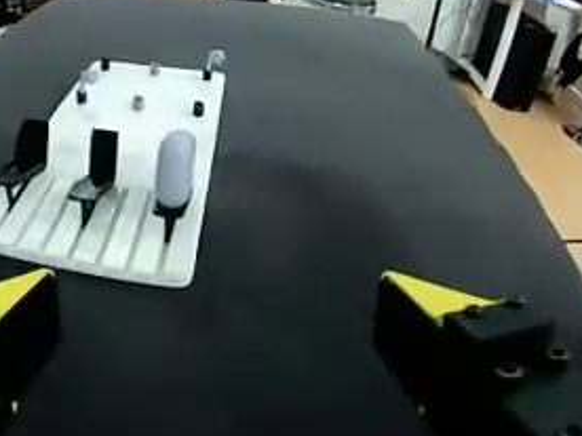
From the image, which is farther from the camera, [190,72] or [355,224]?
[190,72]

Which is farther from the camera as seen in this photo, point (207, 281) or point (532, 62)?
point (532, 62)

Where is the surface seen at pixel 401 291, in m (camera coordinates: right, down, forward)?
(0.031, 0.021, 0.120)

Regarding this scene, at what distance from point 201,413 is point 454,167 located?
1.112 ft

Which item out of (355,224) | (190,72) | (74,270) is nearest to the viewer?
(74,270)

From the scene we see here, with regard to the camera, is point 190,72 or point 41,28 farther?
point 41,28

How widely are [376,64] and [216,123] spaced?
0.307 meters

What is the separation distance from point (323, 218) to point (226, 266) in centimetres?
9.1

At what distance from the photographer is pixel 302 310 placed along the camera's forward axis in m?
0.277

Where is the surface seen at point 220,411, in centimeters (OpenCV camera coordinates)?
(-3.3, 10.4, 21.8)

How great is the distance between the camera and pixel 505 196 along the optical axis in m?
0.410

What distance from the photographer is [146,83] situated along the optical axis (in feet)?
1.455

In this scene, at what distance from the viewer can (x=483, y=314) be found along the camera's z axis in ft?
0.308

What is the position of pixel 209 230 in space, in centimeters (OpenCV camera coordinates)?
(-5.7, 1.0, 31.3)

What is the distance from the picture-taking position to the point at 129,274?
265mm

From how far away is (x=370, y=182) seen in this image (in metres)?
0.393

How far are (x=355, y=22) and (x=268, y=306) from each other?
0.651 meters

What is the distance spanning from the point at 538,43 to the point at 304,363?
257.2cm

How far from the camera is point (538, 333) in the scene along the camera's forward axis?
83 millimetres

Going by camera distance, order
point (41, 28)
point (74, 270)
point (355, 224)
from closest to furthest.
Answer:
point (74, 270)
point (355, 224)
point (41, 28)

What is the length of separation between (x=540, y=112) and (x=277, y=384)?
2821mm

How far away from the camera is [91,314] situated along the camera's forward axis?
0.797 feet

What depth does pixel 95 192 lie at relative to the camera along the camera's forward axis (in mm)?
277
